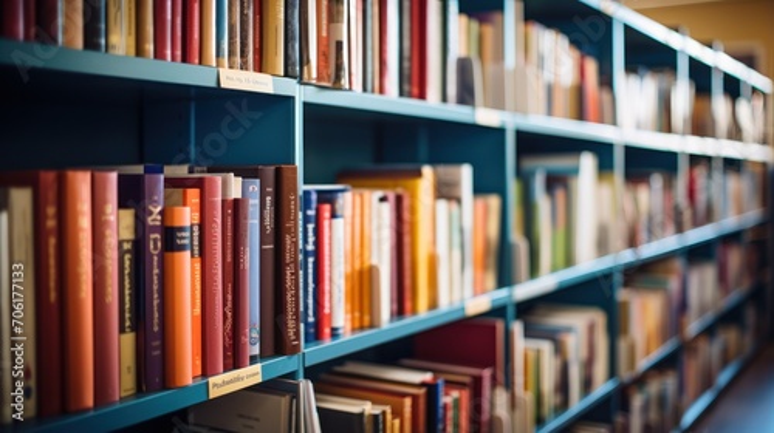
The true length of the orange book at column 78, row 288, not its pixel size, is 24.7 cm.
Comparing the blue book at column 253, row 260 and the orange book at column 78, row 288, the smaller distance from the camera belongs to the orange book.
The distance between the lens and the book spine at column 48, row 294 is 119.2 cm.
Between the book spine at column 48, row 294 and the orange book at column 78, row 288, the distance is 3.0 cm.
